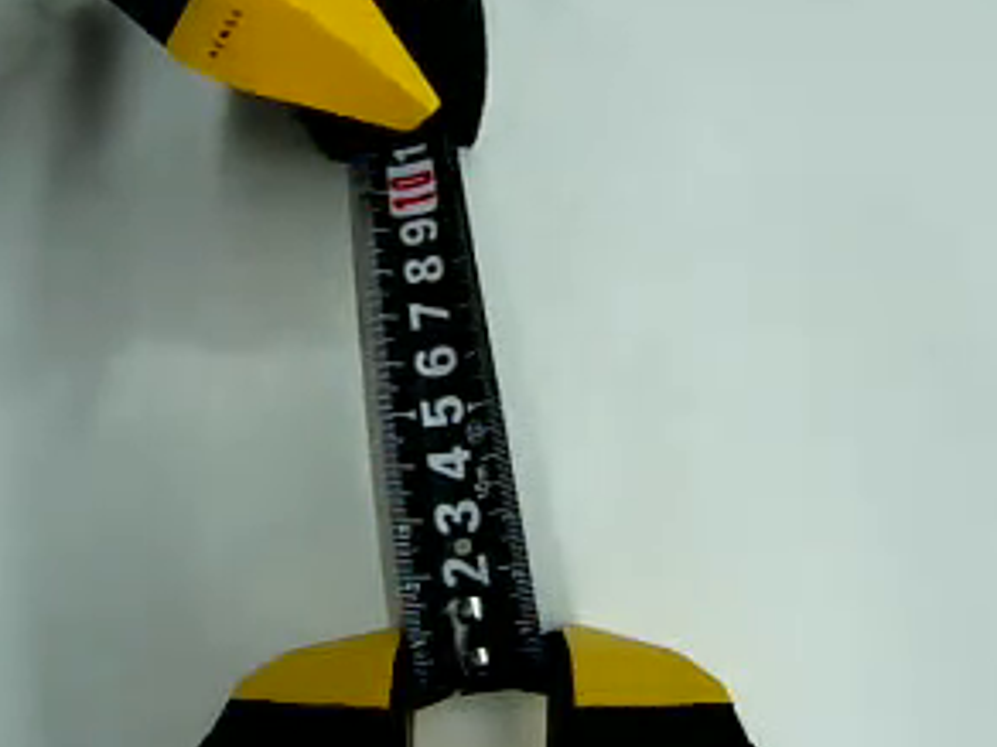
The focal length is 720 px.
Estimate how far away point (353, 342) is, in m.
0.15
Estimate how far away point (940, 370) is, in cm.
13.8
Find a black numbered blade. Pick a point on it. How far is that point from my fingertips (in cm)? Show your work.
Where the fingertips would meet: pixel (502, 600), depth ~ 12.5 cm
Black numbered blade: pixel (469, 632), depth ~ 10.6 cm
Forward = object depth - fingertip depth = 10.6 - 12.5 = -1.9 cm
Right of the fingertips ~ -0.6 cm
Down from the fingertips ~ -0.4 cm
Total distance = sqrt(forward**2 + right**2 + down**2) = sqrt((-1.9)**2 + (-0.6)**2 + (-0.4)**2) = 2.0 cm
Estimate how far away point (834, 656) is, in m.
0.12
